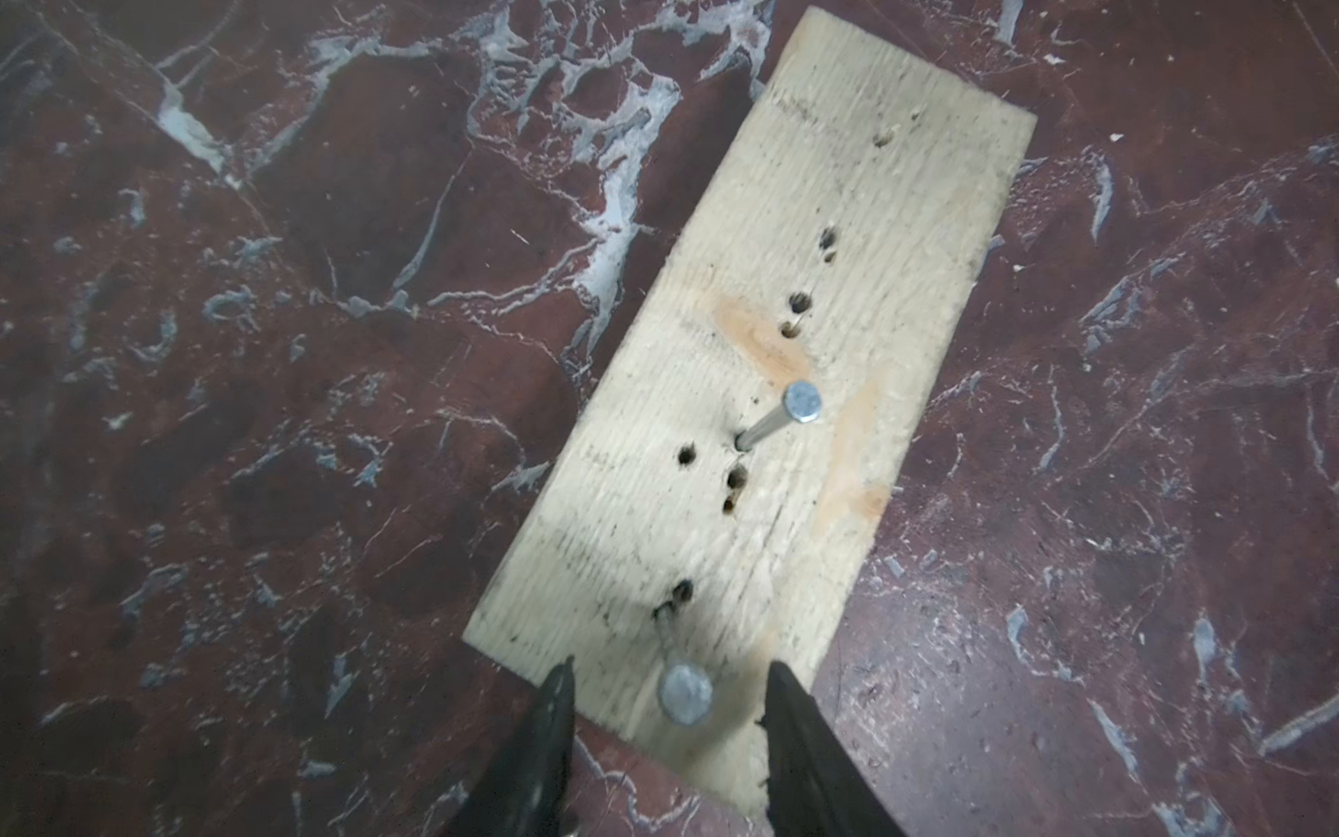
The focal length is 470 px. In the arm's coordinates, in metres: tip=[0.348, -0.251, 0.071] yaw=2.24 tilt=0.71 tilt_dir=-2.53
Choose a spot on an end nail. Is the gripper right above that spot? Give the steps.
End nail: pixel (685, 695)
Where the gripper would land: (668, 682)
Gap right in the picture ~ 0.001 m
Gap up in the picture ~ 0.007 m, ignoring height (the point only appears below the landing spot because of the viewpoint)
Picture right, in the arm's axes = (cos(yaw), sin(yaw)) = (cos(2.24), sin(2.24)) = (-0.620, 0.784)
Picture up, in the arm's axes = (-sin(yaw), cos(yaw)) = (-0.784, -0.620)
Move = gap right * picture right + gap up * picture up = 0.001 * (-0.620, 0.784) + 0.007 * (-0.784, -0.620) = (-0.006, -0.004) m
New position = tip + move = (0.348, -0.251) + (-0.006, -0.004) = (0.342, -0.255) m
Distance to move = sqrt((-0.006)**2 + (-0.004)**2) = 0.007 m
Lined up (within 0.02 m)? 0.007 < 0.02, so yes
